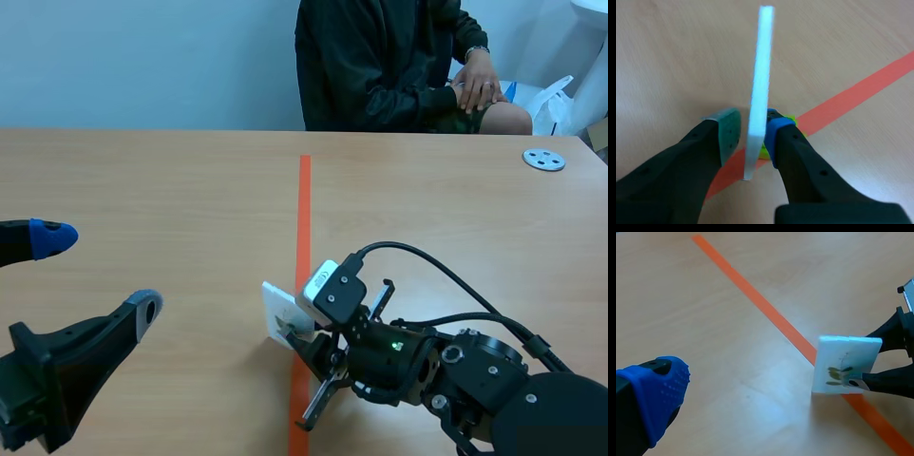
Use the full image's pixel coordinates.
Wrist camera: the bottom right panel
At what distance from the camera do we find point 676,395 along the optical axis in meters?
0.107

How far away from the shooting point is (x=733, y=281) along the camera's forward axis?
46.3 cm

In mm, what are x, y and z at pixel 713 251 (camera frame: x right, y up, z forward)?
(-88, 159, 513)

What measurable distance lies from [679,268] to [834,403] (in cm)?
32.9

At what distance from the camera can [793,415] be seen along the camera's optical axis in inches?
12.57

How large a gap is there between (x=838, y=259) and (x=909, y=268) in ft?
0.395

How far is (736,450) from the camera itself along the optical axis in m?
0.297

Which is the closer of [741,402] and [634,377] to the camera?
[634,377]

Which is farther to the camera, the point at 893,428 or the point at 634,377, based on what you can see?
the point at 893,428

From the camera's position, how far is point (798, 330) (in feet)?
1.301

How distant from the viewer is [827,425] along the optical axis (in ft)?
1.017

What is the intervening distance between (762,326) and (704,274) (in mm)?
146

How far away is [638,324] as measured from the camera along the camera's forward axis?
41.0 cm

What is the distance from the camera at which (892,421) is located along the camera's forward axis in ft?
1.017

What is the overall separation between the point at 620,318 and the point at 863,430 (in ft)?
1.156

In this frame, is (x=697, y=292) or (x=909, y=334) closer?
(x=909, y=334)

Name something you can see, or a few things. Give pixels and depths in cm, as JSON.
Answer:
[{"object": "card", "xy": [845, 364], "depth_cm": 29.3}]

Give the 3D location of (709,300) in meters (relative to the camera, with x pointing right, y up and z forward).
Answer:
(-0.082, 0.064, 0.437)
